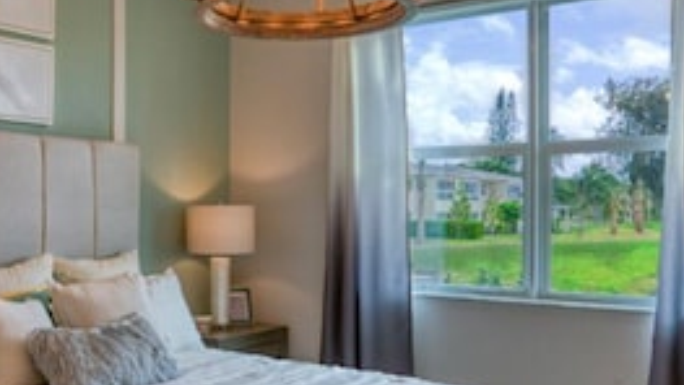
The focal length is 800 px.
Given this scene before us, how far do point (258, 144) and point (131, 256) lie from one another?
1.35 metres

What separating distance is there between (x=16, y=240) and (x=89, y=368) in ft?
3.57

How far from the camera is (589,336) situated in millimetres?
4168

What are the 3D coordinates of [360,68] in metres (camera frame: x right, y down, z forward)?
(0.07, -0.67, 4.54)

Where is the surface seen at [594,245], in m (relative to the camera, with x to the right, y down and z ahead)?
(1.16, 0.26, 4.22)

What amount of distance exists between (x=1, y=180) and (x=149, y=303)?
878 mm

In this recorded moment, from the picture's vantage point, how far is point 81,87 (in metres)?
4.00

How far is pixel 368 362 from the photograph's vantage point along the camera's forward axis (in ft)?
14.5

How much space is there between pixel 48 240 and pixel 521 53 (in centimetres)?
257

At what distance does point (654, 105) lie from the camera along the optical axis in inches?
162

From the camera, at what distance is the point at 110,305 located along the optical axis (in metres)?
3.12

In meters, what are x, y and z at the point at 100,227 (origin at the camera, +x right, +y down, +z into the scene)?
(-1.23, 0.18, 3.93)

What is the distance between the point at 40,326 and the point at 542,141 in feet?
8.76

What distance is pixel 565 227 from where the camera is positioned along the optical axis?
14.1 ft

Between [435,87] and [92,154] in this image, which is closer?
[92,154]

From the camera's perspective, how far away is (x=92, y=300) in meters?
3.08

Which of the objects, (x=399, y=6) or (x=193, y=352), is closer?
(x=399, y=6)

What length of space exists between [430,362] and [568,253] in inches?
35.1

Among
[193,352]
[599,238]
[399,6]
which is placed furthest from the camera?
[599,238]

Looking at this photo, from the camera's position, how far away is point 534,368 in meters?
4.26

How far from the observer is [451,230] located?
4.52m

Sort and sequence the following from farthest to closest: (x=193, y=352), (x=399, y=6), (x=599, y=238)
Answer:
(x=599, y=238) → (x=193, y=352) → (x=399, y=6)
